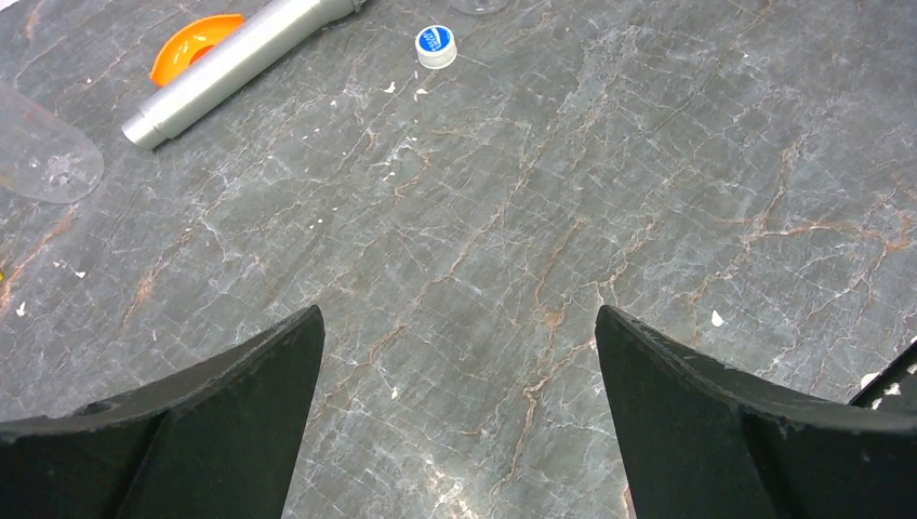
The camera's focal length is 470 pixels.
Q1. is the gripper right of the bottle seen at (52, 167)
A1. yes

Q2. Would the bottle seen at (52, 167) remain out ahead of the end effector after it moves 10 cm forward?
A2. yes

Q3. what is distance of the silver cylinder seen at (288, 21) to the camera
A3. 35.9 cm

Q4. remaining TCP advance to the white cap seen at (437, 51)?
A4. 26.2 cm

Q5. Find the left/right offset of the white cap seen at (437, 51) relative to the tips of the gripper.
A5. 1.8 cm to the left

